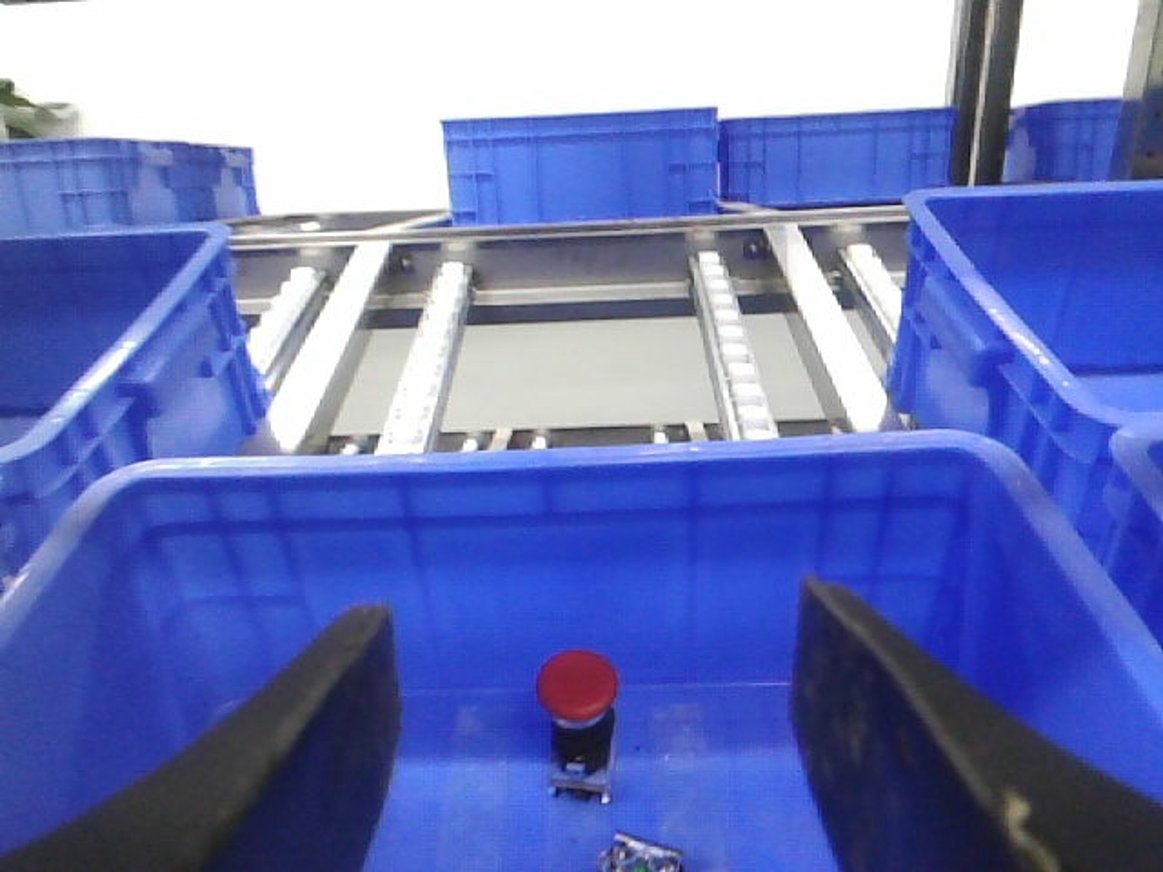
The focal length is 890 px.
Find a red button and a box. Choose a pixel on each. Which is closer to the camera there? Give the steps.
Red button: pixel (575, 680), depth: about 42.0 cm
Box: pixel (59, 182), depth: about 143.2 cm
Compare the depths: 42.0 < 143.2
Closer to the camera: red button
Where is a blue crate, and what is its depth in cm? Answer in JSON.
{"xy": [862, 155], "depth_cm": 172.9}
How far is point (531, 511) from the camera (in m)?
0.436
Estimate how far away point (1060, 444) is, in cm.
46.6
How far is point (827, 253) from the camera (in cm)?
105.7
